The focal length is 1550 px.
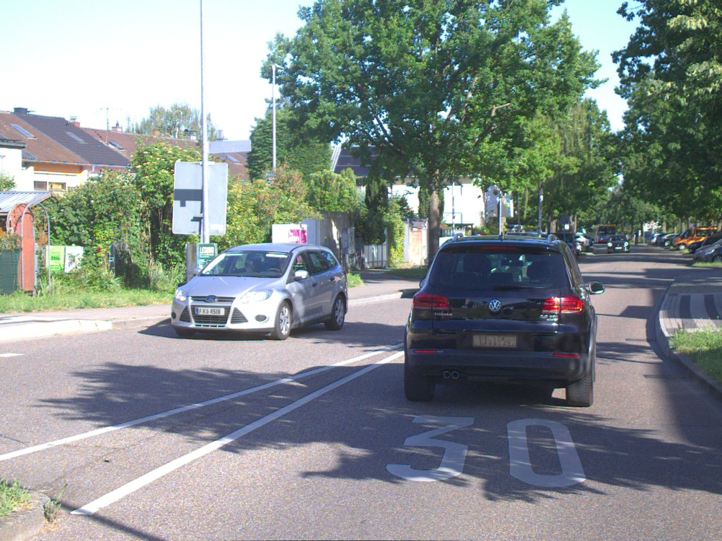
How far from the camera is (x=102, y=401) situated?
47.2 ft

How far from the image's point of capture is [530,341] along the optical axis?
14170 millimetres

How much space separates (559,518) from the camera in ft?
28.8

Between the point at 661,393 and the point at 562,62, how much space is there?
44.4 meters

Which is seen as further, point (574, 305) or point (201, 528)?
point (574, 305)

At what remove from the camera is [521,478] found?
10.3 m

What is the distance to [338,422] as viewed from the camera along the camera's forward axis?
43.0ft

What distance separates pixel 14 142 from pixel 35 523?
64.4m

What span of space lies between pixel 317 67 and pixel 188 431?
4449cm

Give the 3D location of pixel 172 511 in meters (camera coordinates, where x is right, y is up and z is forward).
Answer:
(-1.06, -1.34, 8.66)

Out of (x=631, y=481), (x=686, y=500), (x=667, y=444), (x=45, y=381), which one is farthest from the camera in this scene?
(x=45, y=381)

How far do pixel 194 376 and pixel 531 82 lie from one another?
138 feet

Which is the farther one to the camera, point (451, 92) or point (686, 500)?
point (451, 92)

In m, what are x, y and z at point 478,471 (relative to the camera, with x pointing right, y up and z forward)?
(0.79, -1.35, 10.46)

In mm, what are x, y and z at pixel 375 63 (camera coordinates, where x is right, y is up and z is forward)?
(531, 7670, 57528)

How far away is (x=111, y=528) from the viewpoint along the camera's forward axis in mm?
8172

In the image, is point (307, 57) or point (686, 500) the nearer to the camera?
point (686, 500)

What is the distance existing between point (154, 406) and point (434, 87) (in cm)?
4282

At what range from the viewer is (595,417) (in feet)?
46.0

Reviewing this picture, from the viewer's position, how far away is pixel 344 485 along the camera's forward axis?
9.78 m

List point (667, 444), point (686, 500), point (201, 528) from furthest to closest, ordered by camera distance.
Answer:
point (667, 444) → point (686, 500) → point (201, 528)

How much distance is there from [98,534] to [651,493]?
3655mm

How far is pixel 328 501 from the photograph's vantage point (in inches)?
360
